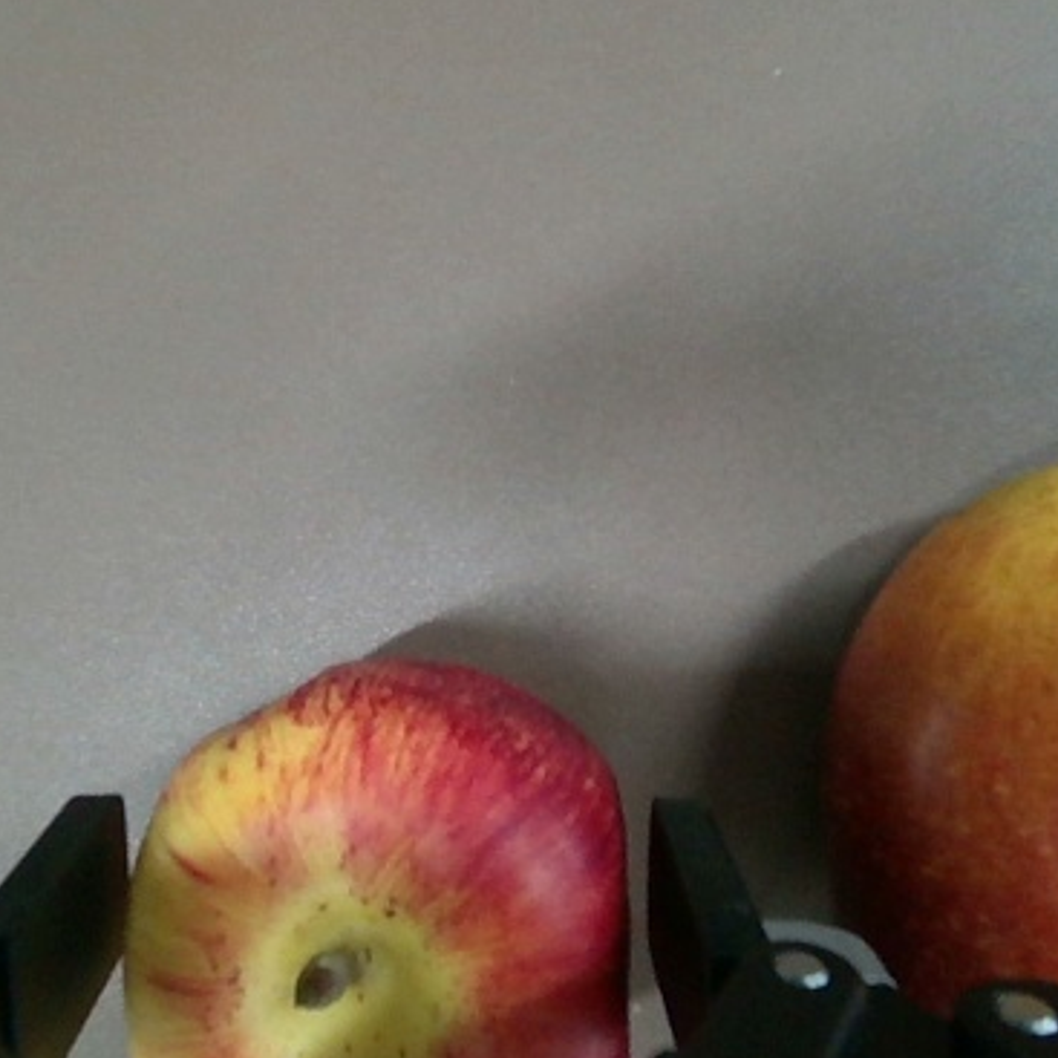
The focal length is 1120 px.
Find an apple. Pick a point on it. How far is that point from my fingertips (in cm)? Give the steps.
Where the fingertips would meet: pixel (385, 878), depth ≈ 16.4 cm
Apple: pixel (390, 935), depth ≈ 13.0 cm
Ahead = object depth − fingertip depth = 13.0 − 16.4 = -3.4 cm
Right of the fingertips ≈ 0.3 cm
Down from the fingertips ≈ -0.6 cm
Straight-line distance = √(ahead² + right² + down²) = √((-3.4)² + 0.3² + (-0.6)²) = 3.5 cm
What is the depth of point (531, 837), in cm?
13.2
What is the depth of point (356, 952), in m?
0.130
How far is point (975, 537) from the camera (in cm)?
15.1
